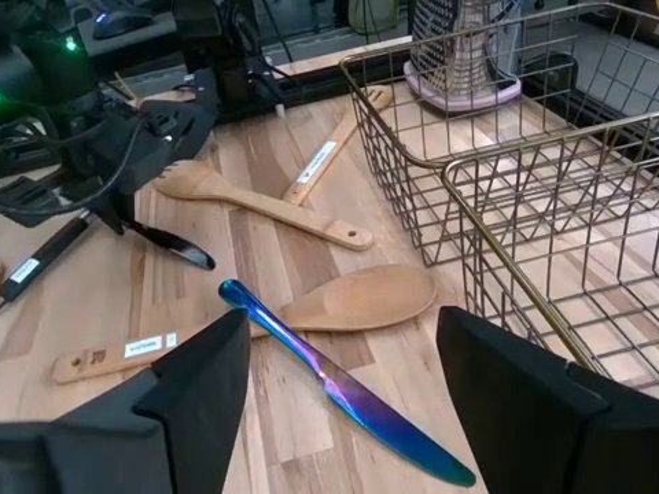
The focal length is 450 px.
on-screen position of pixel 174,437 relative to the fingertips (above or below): Below.
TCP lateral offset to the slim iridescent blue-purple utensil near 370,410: 28 mm right.
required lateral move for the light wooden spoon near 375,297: Right.
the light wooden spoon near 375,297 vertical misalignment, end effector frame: 104 mm down.
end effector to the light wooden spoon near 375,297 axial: 221 mm.
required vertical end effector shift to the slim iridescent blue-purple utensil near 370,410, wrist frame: 141 mm down.
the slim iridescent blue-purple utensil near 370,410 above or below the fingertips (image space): Below.
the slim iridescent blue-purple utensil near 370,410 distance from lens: 283 mm.
